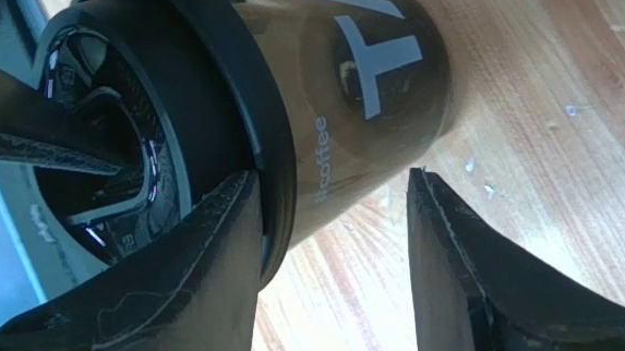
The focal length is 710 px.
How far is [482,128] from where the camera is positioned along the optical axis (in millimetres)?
219

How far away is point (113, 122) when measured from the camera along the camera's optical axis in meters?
0.160

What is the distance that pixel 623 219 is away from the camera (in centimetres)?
19.6

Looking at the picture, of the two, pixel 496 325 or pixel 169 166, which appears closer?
pixel 496 325

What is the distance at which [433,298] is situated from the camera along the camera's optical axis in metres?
0.104

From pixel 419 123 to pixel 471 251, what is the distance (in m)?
0.110

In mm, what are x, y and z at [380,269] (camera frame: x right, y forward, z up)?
(26, 270, -35)

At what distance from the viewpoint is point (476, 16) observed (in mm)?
208

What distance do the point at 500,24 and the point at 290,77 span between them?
80 millimetres

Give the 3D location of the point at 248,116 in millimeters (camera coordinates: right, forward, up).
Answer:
(-13, 144, 12)

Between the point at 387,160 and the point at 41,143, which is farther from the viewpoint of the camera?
the point at 387,160

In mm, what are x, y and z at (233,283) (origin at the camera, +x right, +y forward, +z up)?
(-12, 114, -17)

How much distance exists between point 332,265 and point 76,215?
0.428 ft

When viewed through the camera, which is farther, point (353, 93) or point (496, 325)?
point (353, 93)

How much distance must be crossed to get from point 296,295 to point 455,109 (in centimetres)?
12.5

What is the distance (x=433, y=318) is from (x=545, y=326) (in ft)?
0.122

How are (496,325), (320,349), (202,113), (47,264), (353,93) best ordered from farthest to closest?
(47,264), (320,349), (353,93), (202,113), (496,325)

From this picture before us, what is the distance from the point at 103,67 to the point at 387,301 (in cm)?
15.6

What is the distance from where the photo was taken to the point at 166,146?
0.476 feet

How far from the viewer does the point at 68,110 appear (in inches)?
6.48

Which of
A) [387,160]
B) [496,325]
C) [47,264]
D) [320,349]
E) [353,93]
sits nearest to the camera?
[496,325]

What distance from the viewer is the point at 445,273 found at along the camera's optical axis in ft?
0.303

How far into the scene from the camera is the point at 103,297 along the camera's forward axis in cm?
8.4
